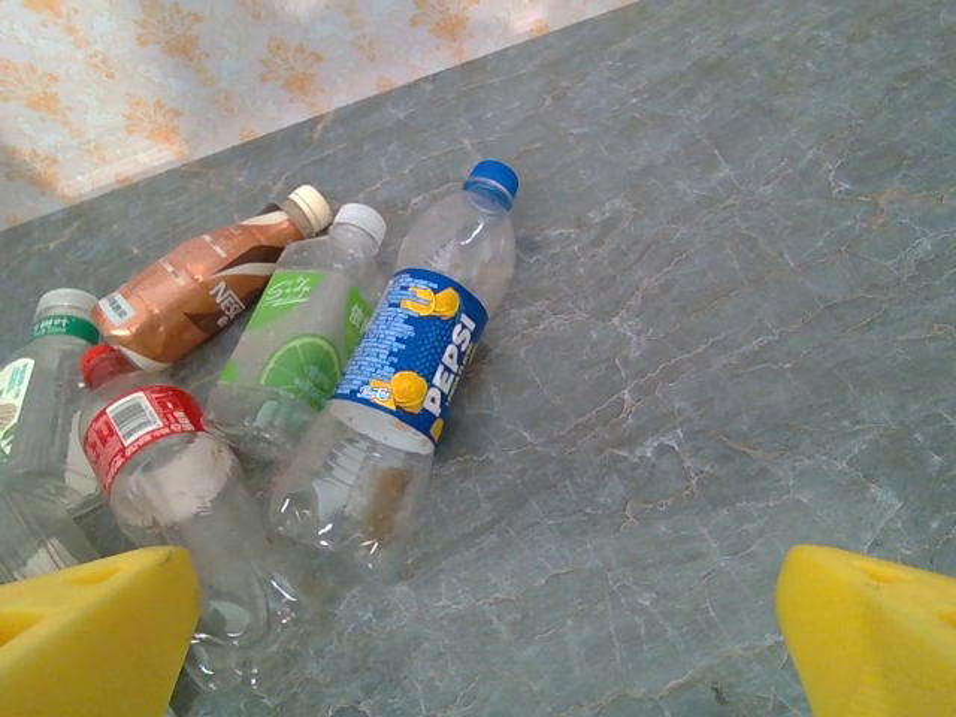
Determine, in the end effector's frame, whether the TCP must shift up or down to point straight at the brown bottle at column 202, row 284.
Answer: down
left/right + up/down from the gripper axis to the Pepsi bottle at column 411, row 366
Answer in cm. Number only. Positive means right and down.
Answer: -3.4, 5.2
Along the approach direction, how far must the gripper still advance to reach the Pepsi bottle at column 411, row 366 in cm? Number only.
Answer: 17.4
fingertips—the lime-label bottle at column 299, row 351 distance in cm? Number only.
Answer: 23.6
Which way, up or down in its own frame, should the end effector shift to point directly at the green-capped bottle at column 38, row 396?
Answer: down
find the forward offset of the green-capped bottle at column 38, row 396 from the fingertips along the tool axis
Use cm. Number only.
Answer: 23.0
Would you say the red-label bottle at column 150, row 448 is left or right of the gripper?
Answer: left
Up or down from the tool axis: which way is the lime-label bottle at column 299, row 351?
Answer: down
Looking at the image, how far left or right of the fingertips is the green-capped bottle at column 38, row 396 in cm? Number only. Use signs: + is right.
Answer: -26.6
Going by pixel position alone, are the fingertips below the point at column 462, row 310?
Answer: yes
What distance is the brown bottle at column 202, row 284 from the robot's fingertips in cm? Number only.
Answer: 32.8
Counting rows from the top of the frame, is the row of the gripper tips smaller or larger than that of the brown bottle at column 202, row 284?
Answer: larger
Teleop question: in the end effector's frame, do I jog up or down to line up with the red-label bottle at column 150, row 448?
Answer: down
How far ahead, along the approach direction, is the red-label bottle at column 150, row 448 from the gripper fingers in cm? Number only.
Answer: 17.0
